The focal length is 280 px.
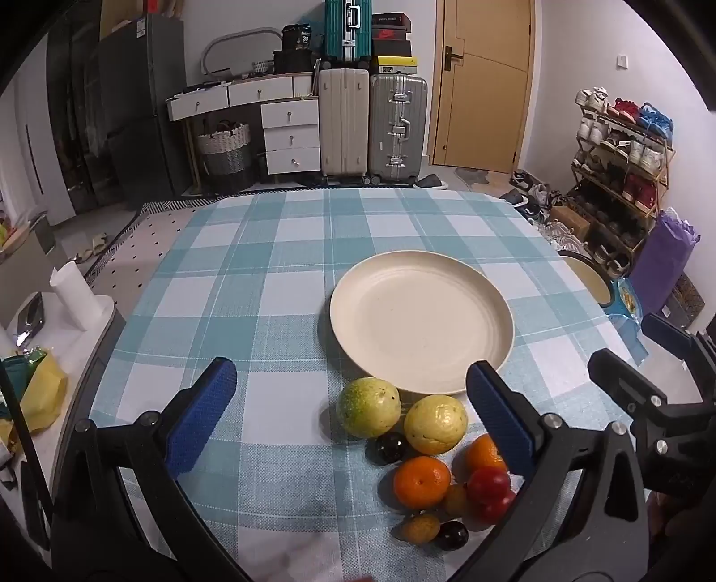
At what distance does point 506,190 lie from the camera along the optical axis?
6.469 feet

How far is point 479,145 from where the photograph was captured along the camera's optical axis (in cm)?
214.5

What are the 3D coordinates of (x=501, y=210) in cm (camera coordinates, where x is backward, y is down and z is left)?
(-57.2, -16.9, -35.8)

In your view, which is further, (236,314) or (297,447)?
(236,314)

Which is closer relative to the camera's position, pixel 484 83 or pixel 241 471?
pixel 241 471

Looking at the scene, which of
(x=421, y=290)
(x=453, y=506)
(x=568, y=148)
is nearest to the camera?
(x=453, y=506)

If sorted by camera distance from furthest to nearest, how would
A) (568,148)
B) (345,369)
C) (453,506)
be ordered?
(568,148) → (345,369) → (453,506)

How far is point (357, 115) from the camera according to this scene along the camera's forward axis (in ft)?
4.92

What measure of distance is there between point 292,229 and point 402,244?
193 millimetres

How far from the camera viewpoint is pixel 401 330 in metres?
0.31

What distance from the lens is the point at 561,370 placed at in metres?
0.26

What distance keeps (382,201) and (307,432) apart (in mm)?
472

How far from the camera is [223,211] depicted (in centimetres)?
53.8

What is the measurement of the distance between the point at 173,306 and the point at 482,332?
1.343ft

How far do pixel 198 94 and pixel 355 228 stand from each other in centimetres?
168.7

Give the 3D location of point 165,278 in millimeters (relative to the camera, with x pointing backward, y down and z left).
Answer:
(-374, -5, 302)

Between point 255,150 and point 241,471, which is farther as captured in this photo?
point 255,150

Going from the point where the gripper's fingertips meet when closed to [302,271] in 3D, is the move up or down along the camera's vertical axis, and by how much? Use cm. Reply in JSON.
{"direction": "up", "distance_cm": 4.8}

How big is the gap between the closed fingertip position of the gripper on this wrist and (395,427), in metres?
0.14

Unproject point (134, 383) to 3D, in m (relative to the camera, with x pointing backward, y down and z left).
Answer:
(-0.234, 0.121, 0.257)

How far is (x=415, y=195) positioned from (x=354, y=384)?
499 millimetres

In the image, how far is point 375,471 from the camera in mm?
194

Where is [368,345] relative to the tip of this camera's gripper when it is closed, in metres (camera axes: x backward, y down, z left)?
(-0.161, 0.035, -0.019)

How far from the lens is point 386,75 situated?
4.438 feet

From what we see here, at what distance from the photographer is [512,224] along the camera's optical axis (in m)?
0.52

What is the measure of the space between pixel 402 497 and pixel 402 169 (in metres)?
1.90

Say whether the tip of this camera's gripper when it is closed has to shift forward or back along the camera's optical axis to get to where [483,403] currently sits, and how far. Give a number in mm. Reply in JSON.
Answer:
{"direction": "back", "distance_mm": 40}
